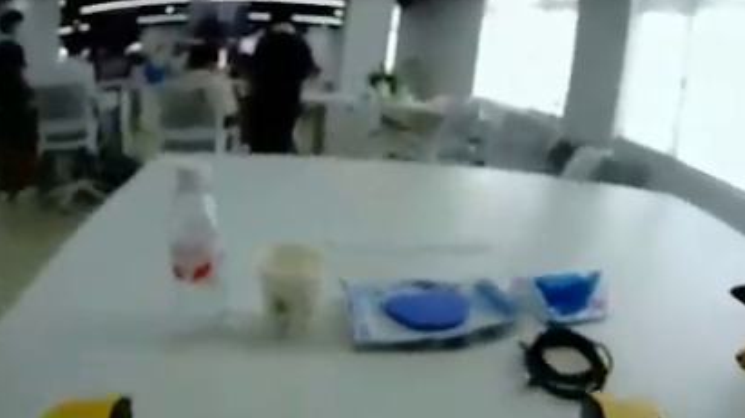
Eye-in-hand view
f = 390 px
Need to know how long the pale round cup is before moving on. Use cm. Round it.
9 cm
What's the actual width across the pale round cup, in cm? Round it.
6 cm
